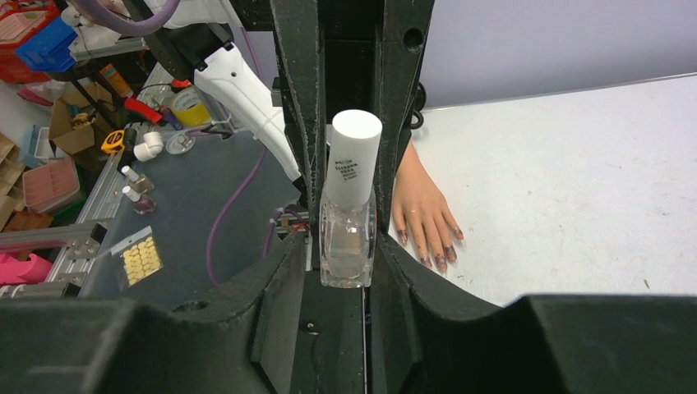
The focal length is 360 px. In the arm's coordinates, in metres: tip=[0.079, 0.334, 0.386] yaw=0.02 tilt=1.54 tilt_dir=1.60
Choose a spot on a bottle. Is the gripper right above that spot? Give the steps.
Bottle: pixel (347, 203)
Where the gripper would land: (338, 239)
Gap right in the picture: about 0.009 m
Gap up in the picture: about -0.005 m (measured parallel to the ground, though from here the point appears above the landing spot)
Picture right, in the arm's axes = (cos(yaw), sin(yaw)) = (cos(0.02), sin(0.02)) = (1.000, 0.020)
Picture up, in the arm's axes = (-sin(yaw), cos(yaw)) = (-0.020, 1.000)
Move = gap right * picture right + gap up * picture up = 0.009 * (1.000, 0.020) + (-0.005) * (-0.020, 1.000) = (0.009, -0.005) m
New position = tip + move = (0.079, 0.334) + (0.009, -0.005) = (0.088, 0.329) m
Distance to move = sqrt(0.009^2 + (-0.005)^2) = 0.010 m
Lined up (within 0.02 m)? 0.010 < 0.02, so yes
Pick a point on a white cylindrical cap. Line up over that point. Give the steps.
White cylindrical cap: pixel (357, 125)
Where the gripper would land: (338, 239)
Gap right in the picture: about 0.017 m
Gap up in the picture: about 0.004 m
Picture right, in the arm's axes = (cos(yaw), sin(yaw)) = (cos(0.02), sin(0.02)) = (1.000, 0.020)
Picture up, in the arm's axes = (-sin(yaw), cos(yaw)) = (-0.020, 1.000)
Move = gap right * picture right + gap up * picture up = 0.017 * (1.000, 0.020) + 0.004 * (-0.020, 1.000) = (0.017, 0.004) m
New position = tip + move = (0.079, 0.334) + (0.017, 0.004) = (0.096, 0.338) m
Distance to move = sqrt(0.017^2 + 0.004^2) = 0.017 m
Lined up before the move (within 0.02 m)? 0.017 < 0.02, so yes
